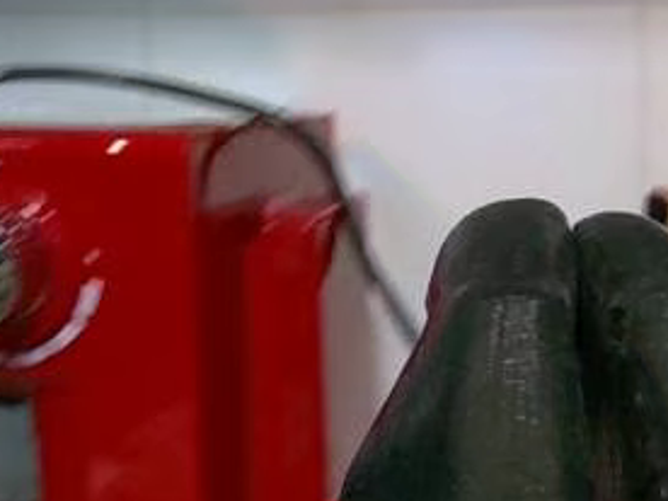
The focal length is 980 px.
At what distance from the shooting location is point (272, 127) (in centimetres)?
42.7

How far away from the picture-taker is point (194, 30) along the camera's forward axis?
0.59 meters

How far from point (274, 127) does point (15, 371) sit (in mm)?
139

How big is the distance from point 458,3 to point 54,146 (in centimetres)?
26.7

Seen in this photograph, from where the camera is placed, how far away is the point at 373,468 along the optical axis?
6.4 centimetres

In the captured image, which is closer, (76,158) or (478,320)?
(478,320)

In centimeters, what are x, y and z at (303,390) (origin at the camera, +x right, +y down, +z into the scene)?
(-1.1, 5.7, 41.6)

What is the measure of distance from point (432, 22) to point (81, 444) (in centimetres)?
30.1

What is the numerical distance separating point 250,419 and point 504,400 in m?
0.35

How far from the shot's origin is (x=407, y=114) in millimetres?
567

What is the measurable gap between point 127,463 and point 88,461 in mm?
16

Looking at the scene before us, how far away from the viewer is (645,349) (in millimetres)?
66

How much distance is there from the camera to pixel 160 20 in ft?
1.94

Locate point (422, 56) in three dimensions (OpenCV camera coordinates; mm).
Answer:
(51, -112, 561)

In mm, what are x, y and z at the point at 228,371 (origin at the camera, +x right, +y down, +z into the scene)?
(-39, 46, 396)

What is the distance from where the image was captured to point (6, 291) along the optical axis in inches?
14.71

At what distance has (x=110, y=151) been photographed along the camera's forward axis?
370 millimetres

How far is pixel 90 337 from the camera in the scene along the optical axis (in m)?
0.38

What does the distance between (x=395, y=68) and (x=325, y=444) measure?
0.24 metres
